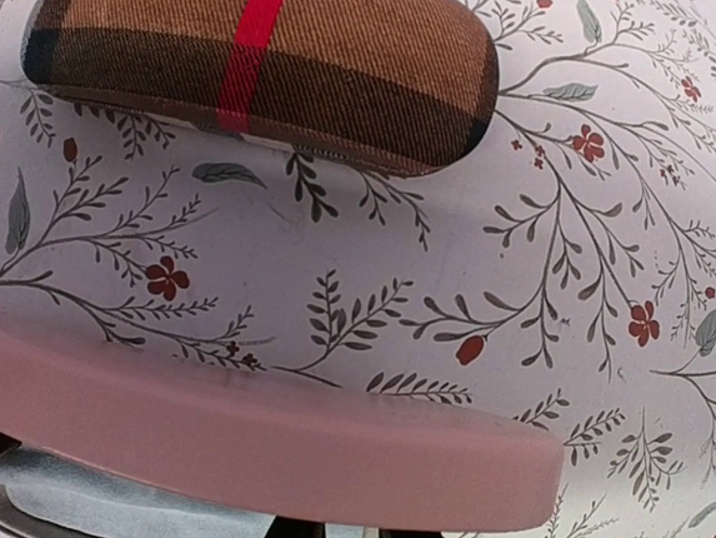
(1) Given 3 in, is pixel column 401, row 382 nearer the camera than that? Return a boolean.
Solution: false
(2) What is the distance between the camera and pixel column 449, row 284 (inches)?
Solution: 5.4 in
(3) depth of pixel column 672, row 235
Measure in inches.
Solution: 5.9 in
